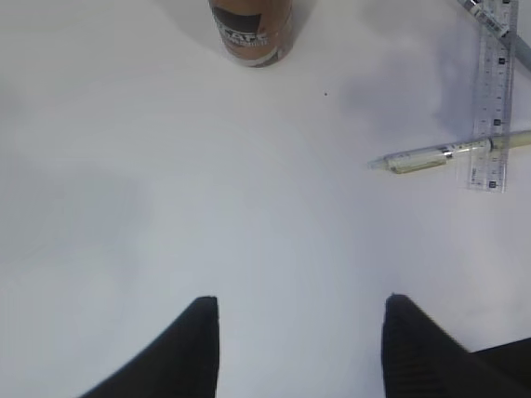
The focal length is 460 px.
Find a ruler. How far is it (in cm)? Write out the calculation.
Pixel: (488, 162)
Endpoints: (475, 94), (511, 96)
Apparent size = √((511 - 475)² + (96 - 94)²) = 36 px
Actual size ≈ 2.8 cm
Distance = focal length · actual size / apparent size = 460 · 2.8 / 36 = 35.8 cm
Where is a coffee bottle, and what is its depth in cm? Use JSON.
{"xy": [254, 27], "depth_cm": 30.6}
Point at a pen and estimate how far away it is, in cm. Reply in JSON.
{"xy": [407, 162], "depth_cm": 36.7}
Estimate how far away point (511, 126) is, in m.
0.375
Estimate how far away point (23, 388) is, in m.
0.365
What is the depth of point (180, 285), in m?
0.369
